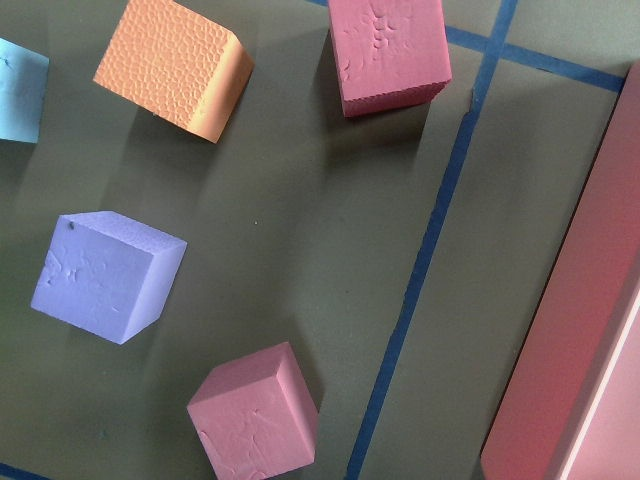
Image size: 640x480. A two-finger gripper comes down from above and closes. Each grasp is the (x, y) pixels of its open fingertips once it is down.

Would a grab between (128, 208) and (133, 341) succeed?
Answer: Yes

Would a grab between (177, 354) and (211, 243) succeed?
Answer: No

